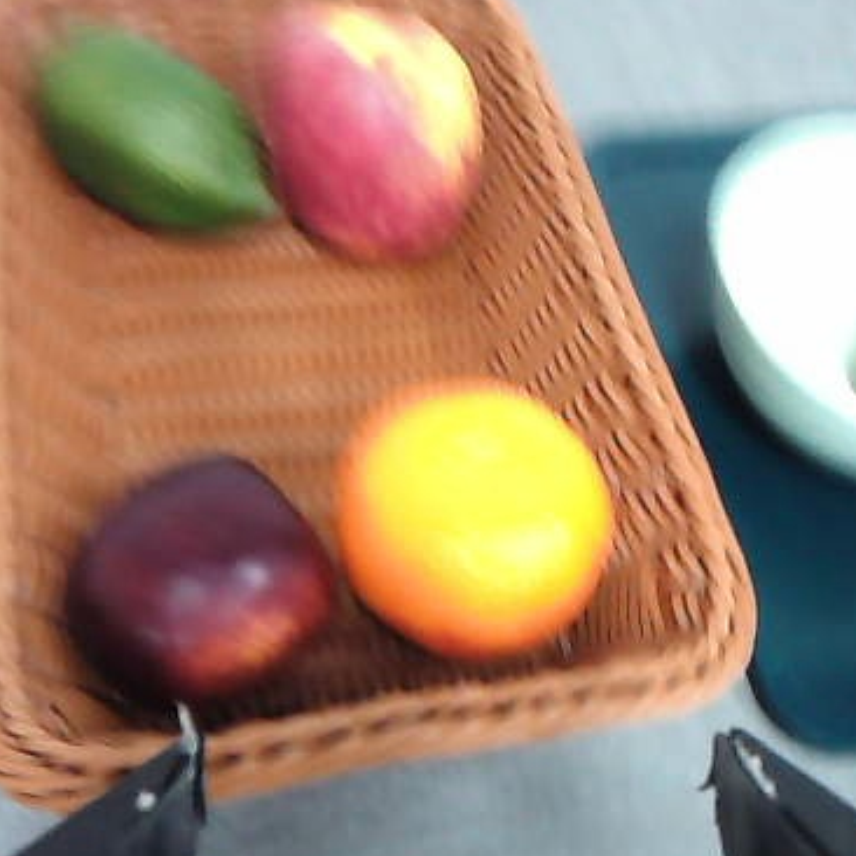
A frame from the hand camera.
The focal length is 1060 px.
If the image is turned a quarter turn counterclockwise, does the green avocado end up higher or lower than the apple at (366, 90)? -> lower
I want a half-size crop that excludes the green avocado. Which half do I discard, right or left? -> left
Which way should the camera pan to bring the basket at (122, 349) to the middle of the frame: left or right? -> left
